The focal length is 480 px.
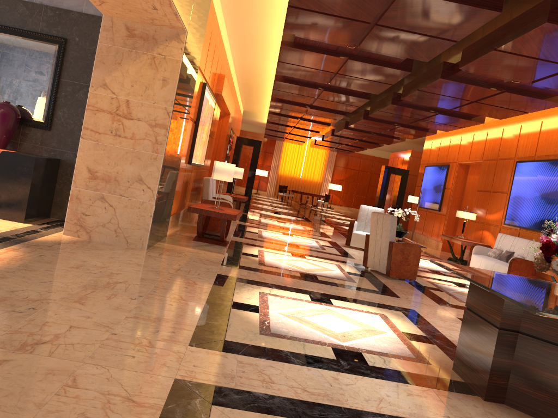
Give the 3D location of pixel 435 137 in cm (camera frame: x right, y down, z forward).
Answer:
(532, -178, 1641)

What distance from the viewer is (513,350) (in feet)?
10.4

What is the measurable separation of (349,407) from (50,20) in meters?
6.61

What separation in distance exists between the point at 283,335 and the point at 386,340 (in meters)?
0.97

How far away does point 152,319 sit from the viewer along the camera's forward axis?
352 cm

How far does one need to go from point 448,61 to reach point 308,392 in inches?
336

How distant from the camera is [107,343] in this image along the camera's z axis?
293 cm

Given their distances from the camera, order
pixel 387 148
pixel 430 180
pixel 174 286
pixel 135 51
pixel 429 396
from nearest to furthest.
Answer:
pixel 429 396 → pixel 174 286 → pixel 135 51 → pixel 430 180 → pixel 387 148

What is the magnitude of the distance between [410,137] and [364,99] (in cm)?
523

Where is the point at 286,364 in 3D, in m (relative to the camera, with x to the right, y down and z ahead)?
(0.05, 1.14, 3.14)

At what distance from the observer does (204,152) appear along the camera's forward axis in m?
10.1

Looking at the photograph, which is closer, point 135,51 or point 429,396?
point 429,396

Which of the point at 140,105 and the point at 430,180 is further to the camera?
the point at 430,180

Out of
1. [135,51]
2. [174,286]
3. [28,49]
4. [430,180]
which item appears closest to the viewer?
[174,286]

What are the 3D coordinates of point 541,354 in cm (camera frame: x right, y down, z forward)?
(168, 105, 308)

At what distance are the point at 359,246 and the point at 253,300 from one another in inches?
242

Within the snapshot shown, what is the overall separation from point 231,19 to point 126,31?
14.1 ft

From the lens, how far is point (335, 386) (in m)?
2.96

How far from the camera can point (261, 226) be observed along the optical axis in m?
11.3

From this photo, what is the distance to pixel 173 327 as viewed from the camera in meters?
3.44

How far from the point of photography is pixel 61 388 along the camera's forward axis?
2308 mm

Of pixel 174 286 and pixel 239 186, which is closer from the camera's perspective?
pixel 174 286

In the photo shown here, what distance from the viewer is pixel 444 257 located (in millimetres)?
12591
